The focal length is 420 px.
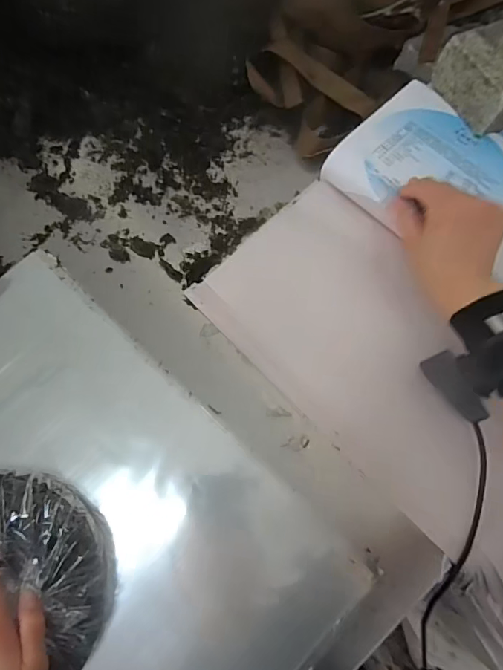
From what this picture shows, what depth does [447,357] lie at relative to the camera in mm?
427

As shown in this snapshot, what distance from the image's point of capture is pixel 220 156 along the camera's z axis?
55.4cm

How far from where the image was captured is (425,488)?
0.438 metres

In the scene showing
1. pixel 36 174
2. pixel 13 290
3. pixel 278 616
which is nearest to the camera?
pixel 278 616

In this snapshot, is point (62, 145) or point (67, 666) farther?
point (62, 145)

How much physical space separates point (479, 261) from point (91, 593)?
455 mm

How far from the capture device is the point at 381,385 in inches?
18.05

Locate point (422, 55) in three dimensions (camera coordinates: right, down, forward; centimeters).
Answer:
(20.4, -34.5, 58.0)

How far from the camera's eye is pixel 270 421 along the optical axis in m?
0.452

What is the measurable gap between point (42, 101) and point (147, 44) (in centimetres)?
15.9

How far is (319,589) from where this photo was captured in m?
0.408

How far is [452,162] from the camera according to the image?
1.660 feet

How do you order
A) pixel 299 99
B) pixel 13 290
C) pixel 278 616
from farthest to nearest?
pixel 299 99 → pixel 13 290 → pixel 278 616

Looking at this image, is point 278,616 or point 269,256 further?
point 269,256

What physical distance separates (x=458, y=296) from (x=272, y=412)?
208mm

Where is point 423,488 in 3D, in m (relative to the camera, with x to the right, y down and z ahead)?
(0.164, 0.154, 0.439)

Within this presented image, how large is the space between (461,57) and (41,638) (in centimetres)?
69.5

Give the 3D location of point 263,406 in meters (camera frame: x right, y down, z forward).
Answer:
(0.009, 0.079, 0.456)

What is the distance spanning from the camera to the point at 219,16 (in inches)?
23.39

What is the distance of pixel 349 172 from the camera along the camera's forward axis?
0.493 m

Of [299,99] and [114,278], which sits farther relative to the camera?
[299,99]

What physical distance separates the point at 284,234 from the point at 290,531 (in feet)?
1.083

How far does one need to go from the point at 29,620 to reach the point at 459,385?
428 mm
